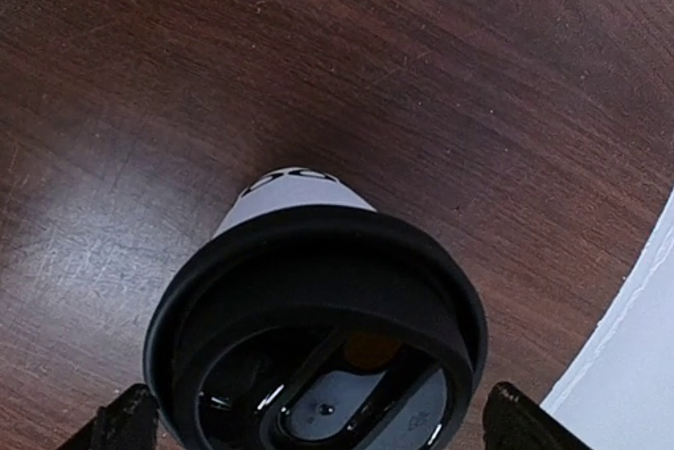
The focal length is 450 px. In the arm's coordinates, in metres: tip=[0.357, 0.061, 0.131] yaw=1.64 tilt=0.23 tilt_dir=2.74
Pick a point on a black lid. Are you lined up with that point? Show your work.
Black lid: at (317, 338)
Going straight down, the gripper lands at: (321, 412)
Gap right in the image ≈ 0.000 m
Gap up in the image ≈ 0.023 m
Image right, in the arm's axes = (cos(yaw), sin(yaw)) = (cos(1.64), sin(1.64)) = (-0.069, 0.998)
Image up, in the arm's axes = (-sin(yaw), cos(yaw)) = (-0.998, -0.069)
Move = gap right × image right + gap up × image up = 0.000 × (-0.069, 0.998) + 0.023 × (-0.998, -0.069) = (-0.023, -0.002) m
New position = tip + move = (0.357, 0.061) + (-0.023, -0.002) = (0.334, 0.059) m
Distance to move = √((-0.023)² + (-0.002)²) = 0.023 m
Lined up (within 0.02 m)? 0.023 ≥ 0.02, so no
